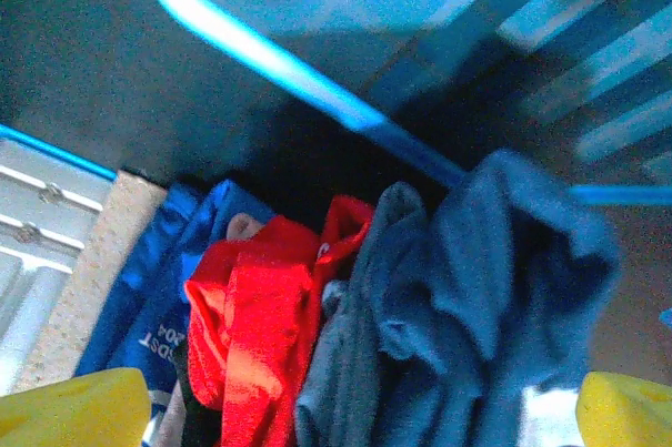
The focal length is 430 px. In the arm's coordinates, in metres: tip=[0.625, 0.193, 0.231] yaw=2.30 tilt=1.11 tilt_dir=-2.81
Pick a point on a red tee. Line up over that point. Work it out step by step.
Red tee: pixel (260, 336)
Spot straight below the gripper: (168, 428)
Offset right in the image ≈ 0.012 m
Offset up in the image ≈ 0.031 m
Image right, in the arm's axes = (cos(yaw), sin(yaw)) = (cos(2.30), sin(2.30)) = (-0.666, 0.746)
Image up, in the arm's axes = (-sin(yaw), cos(yaw)) = (-0.746, -0.666)
Move = offset right × image right + offset up × image up = 0.012 × (-0.666, 0.746) + 0.031 × (-0.746, -0.666) = (-0.031, -0.012) m
Target = tip + move = (0.625, 0.193) + (-0.031, -0.012) = (0.594, 0.181) m
Distance to move = √((-0.031)² + (-0.012)²) = 0.033 m
Lined up to begin with (within 0.02 m)? 0.033 ≥ 0.02, so no
